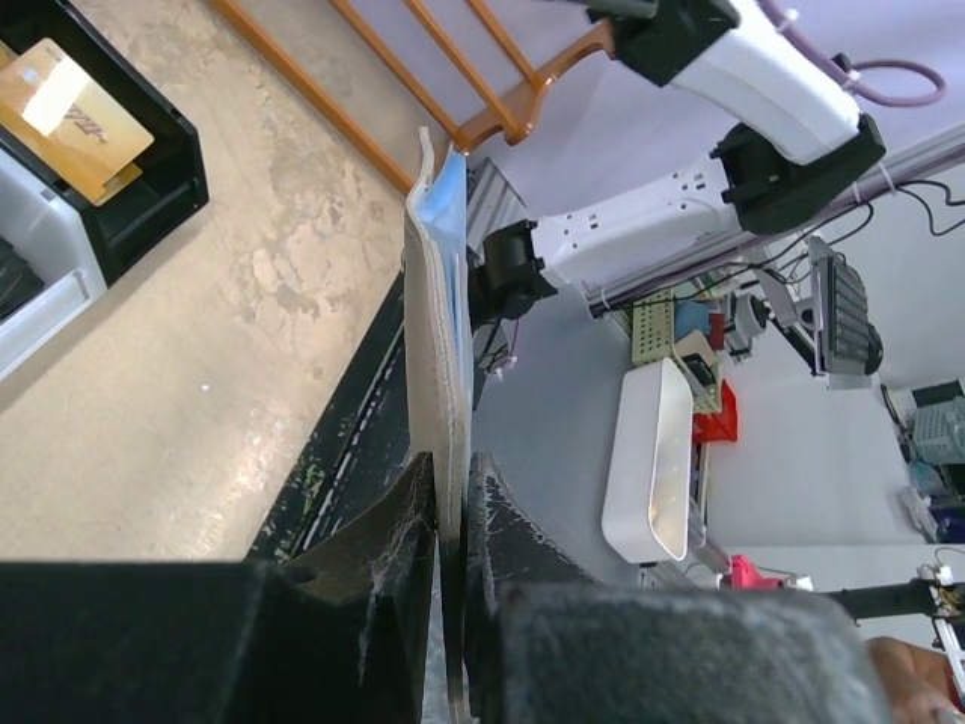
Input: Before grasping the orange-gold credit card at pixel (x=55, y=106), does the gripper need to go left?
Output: yes
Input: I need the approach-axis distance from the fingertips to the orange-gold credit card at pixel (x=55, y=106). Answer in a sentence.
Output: It's 0.325m.
